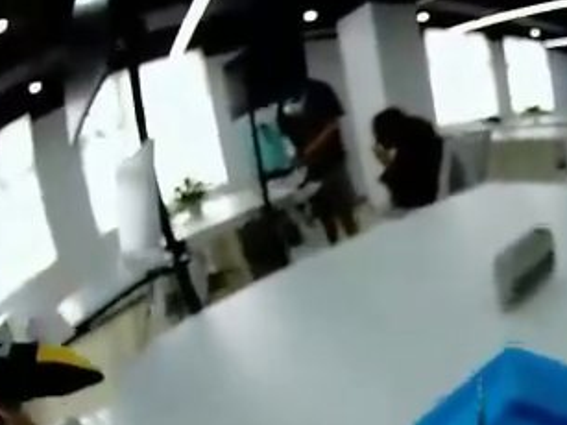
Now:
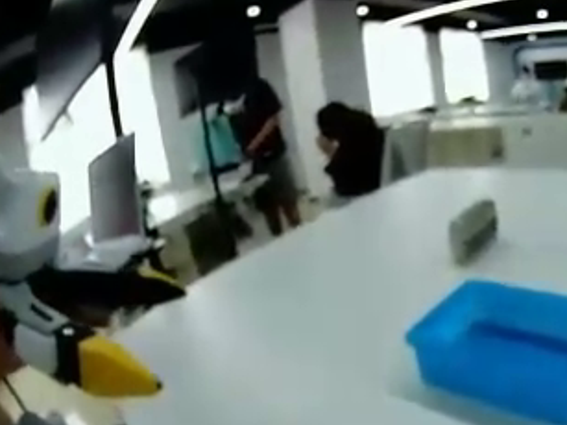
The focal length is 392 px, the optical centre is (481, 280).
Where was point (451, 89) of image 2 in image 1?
[516, 98]
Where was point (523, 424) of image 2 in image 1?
out of view
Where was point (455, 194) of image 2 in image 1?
[505, 220]
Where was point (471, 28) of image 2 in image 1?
[535, 37]
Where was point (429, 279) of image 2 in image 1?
[468, 327]
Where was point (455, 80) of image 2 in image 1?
[520, 89]
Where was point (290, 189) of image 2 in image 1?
[349, 196]
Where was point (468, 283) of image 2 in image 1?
[506, 352]
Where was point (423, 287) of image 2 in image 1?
[459, 339]
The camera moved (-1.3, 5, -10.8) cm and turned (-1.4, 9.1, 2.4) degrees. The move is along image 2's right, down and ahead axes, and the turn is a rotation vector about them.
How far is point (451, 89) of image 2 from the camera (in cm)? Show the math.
Match in image 1: (516, 98)
Lens distortion: too large to triangulate
Estimated depth: about 557.5 cm
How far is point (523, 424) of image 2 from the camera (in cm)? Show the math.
Match in image 1: out of view, so can't triangulate
Estimated depth: about 31.2 cm
